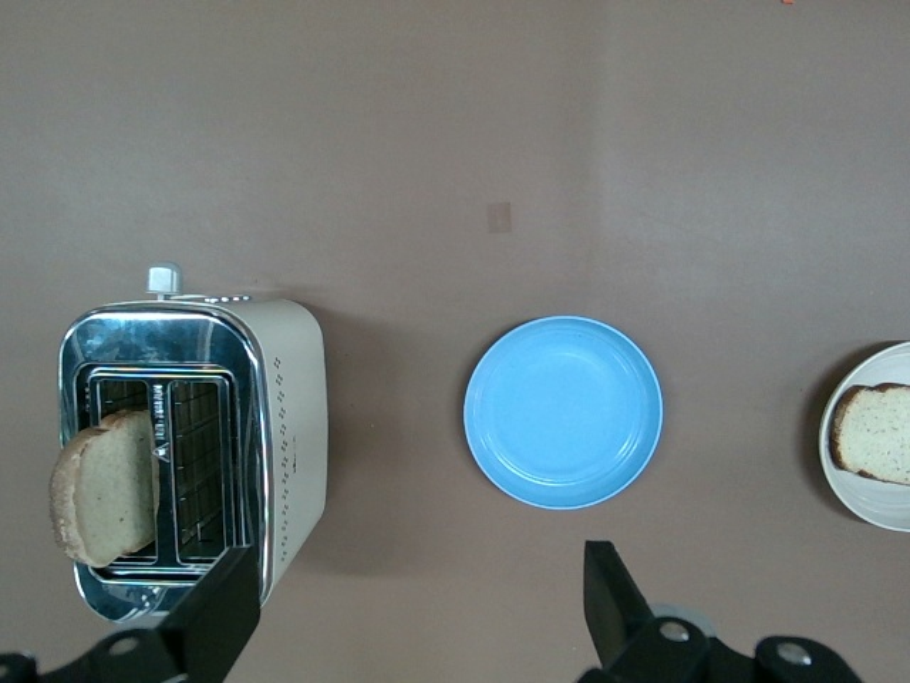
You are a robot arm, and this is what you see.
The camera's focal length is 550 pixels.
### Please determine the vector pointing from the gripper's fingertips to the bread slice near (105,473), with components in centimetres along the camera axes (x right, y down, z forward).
(-23.5, 2.5, 21.5)

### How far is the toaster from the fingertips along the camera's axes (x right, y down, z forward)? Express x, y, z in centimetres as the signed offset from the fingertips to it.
(-15.5, -4.6, 22.4)

